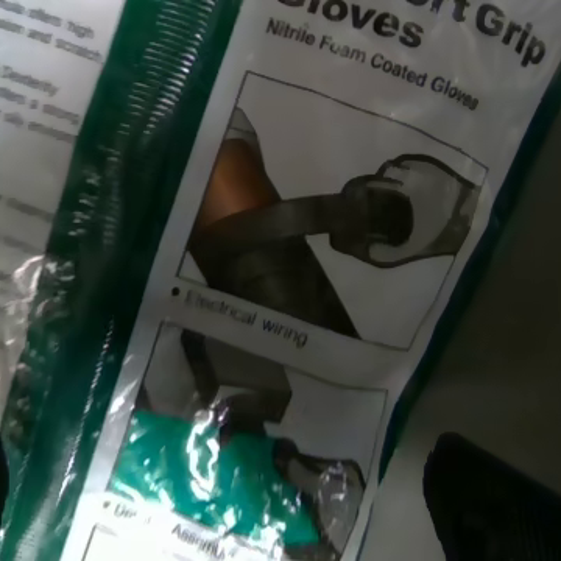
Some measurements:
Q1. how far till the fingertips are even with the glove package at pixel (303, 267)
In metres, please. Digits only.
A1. 0.013

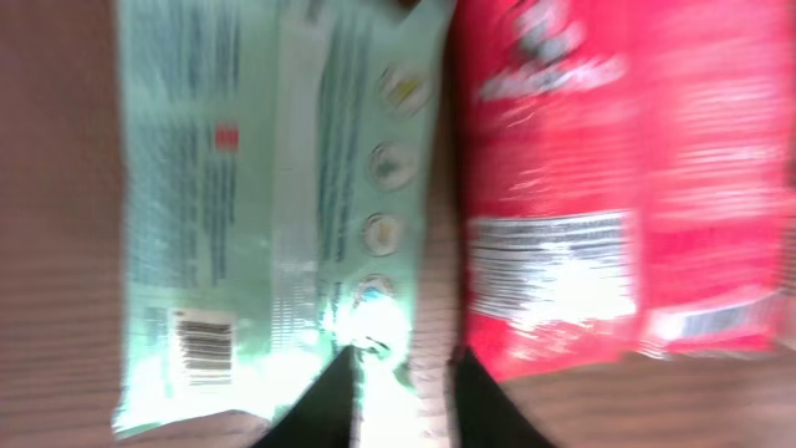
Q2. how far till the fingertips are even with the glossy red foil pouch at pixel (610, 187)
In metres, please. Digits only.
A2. 0.033

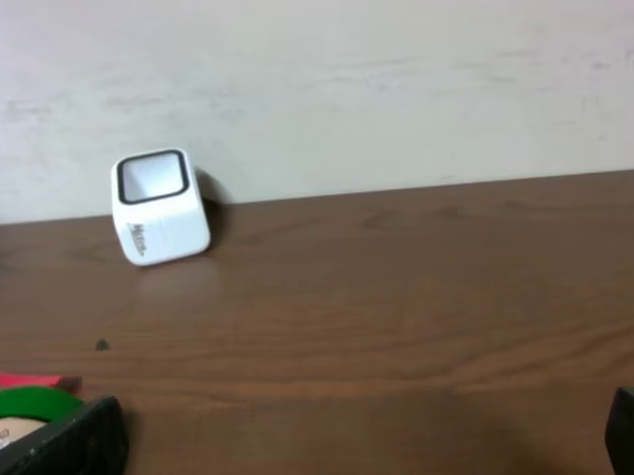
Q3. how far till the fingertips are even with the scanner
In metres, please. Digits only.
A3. 0.379

